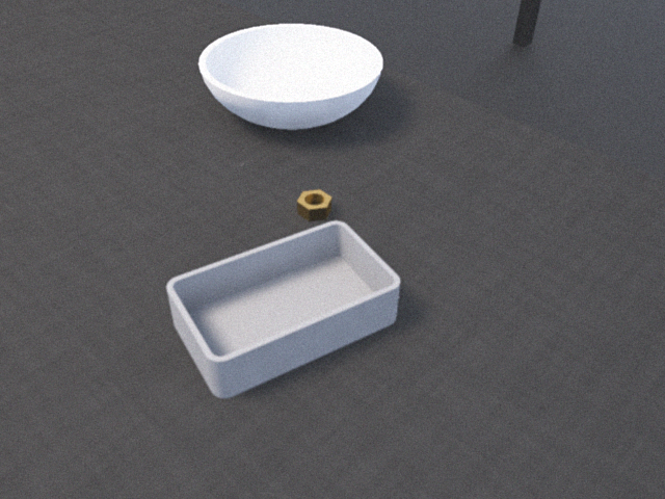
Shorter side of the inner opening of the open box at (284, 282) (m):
0.04
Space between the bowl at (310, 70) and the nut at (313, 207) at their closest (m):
0.04
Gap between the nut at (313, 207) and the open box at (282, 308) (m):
0.02
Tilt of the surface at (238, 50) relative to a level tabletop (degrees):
66
